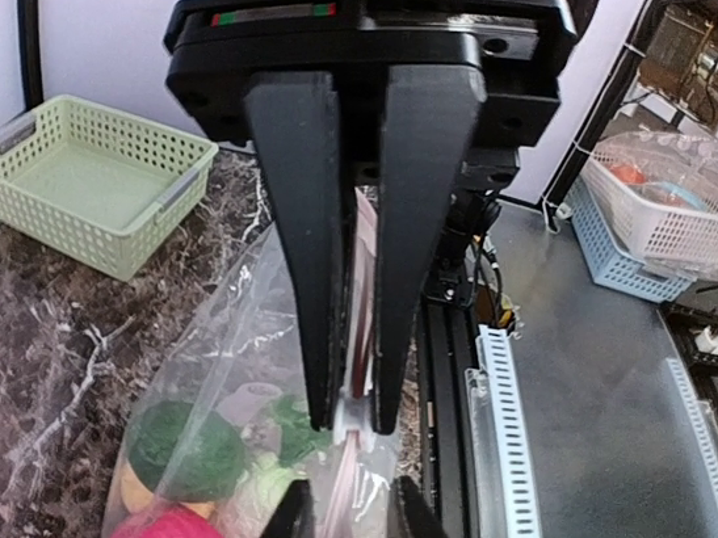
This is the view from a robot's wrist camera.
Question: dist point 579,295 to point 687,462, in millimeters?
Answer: 315mm

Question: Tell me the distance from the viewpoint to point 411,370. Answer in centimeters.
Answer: 47.9cm

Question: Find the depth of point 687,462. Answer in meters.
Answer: 0.475m

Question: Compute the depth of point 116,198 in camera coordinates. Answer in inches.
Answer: 21.1in

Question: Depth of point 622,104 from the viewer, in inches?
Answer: 25.1in

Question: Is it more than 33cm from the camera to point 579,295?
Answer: yes

